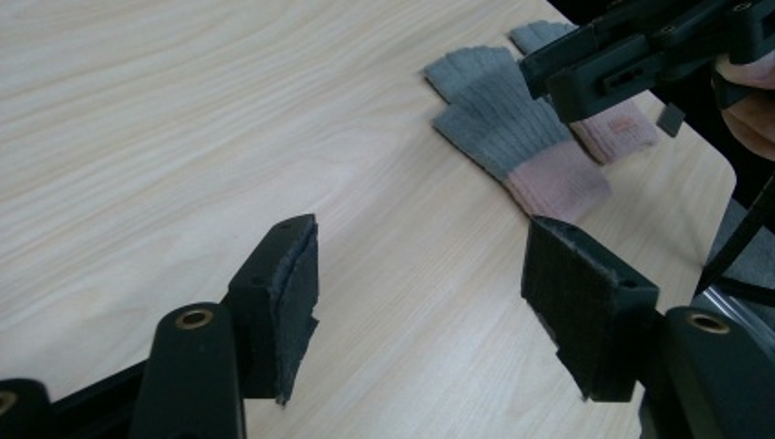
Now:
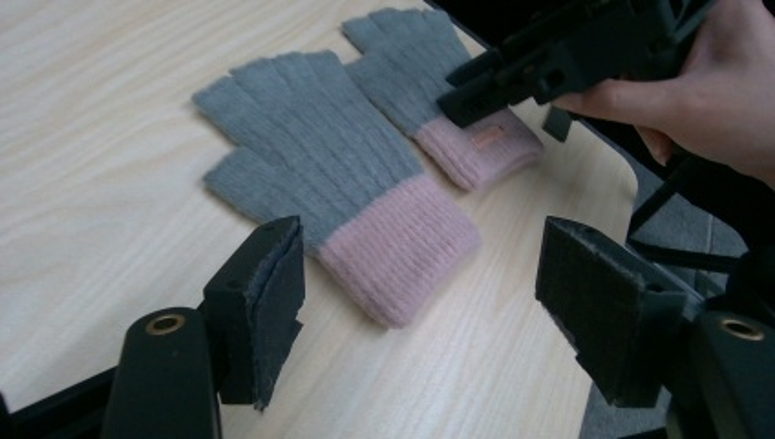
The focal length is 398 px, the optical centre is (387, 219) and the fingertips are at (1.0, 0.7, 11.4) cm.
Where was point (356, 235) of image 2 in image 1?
[532, 170]
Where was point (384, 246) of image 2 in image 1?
[550, 180]
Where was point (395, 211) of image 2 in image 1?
[555, 160]
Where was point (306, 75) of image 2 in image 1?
[491, 63]
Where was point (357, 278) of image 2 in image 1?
[534, 196]
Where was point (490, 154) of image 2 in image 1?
[623, 138]
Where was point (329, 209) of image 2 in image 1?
[513, 152]
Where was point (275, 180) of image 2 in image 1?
[477, 128]
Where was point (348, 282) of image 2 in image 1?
[526, 199]
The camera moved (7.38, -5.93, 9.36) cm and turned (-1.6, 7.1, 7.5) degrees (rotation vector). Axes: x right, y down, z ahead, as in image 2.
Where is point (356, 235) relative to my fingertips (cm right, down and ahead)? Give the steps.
Same point in image 1: (532, 170)
Lens distortion: small
Corrected for the turn = (532, 170) rotated by (1.6, -7.1, -7.5) degrees = (471, 146)
Shift in x = 471 − 356 = 115 px
Pixels from centre = 471 − 387 = 84 px
Depth = (focal length × move right − pixels from centre × move ahead) ÷ shift = (398 × 7.38 − 84 × 9.36) ÷ 115 = (2937.24 − 786.24) ÷ 115 = 2151 ÷ 115 = 18.7 cm
Right of the camera = (x − centre x) × depth ÷ focal length = (356 − 387) × 18.7 ÷ 398 = -1.5 cm
Down from the camera = (y − centre y) × depth ÷ focal length = (235 − 219) × 18.7 ÷ 398 = 0.8 cm
From the fingertips = (right, down, depth) − fingertips = (-1.5, 0.8, 18.7) − (1.0, 0.7, 11.4) = (-2.5, 0.1, 7.3) cm
Would closing now pinch that exact spot? no
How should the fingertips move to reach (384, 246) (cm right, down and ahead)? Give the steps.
Same point in image 1: (550, 180)
Lens distortion: small
Corrected for the turn = (550, 180) rotated by (1.6, -7.1, -7.5) degrees = (489, 154)
Shift in x = 489 − 384 = 105 px
Pixels from centre = 489 − 387 = 102 px
Depth = (focal length × move right − pixels from centre × move ahead) ÷ shift = (398 × 7.38 − 102 × 9.36) ÷ 105 = (2937.24 − 954.72) ÷ 105 = 1982.52 ÷ 105 = 18.9 cm
Right of the camera = (x − centre x) × depth ÷ focal length = (384 − 387) × 18.9 ÷ 398 = -0.1 cm
Down from the camera = (y − centre y) × depth ÷ focal length = (246 − 219) × 18.9 ÷ 398 = 1.3 cm
From the fingertips = (right, down, depth) − fingertips = (-0.1, 1.3, 18.9) − (1.0, 0.7, 11.4) = (-1.1, 0.6, 7.5) cm
Would closing now pinch that exact spot? no
